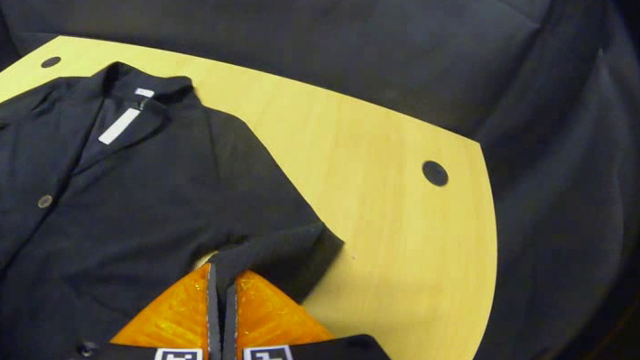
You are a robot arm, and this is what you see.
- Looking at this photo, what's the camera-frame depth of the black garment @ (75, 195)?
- Approx. 273 millimetres.
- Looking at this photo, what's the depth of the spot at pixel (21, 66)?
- Approx. 404 millimetres.
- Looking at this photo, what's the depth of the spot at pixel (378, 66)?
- Approx. 556 millimetres.
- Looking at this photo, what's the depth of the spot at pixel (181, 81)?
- Approx. 433 millimetres.
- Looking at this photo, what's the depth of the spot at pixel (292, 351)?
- Approx. 73 millimetres.
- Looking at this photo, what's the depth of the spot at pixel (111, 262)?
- Approx. 245 millimetres.
